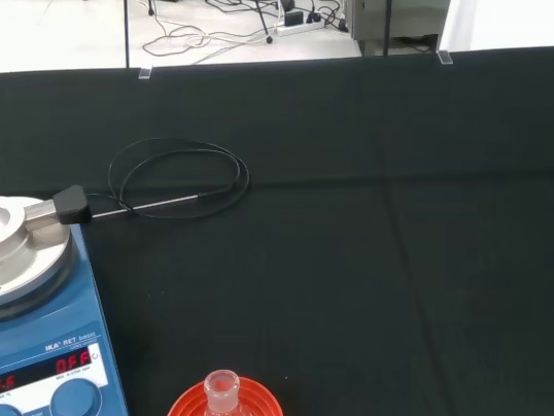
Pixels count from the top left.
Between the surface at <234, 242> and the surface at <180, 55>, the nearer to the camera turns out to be the surface at <234, 242>.
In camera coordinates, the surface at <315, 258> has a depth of six hundred ninety-eight millimetres.
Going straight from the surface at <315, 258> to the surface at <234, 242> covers ninety-six millimetres.
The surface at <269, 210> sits seven hundred sixty-two millimetres from the camera.
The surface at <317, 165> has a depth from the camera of eight hundred thirty millimetres.
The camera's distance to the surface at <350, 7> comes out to two thousand four hundred twenty-nine millimetres.
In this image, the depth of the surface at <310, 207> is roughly seven hundred sixty-five millimetres.
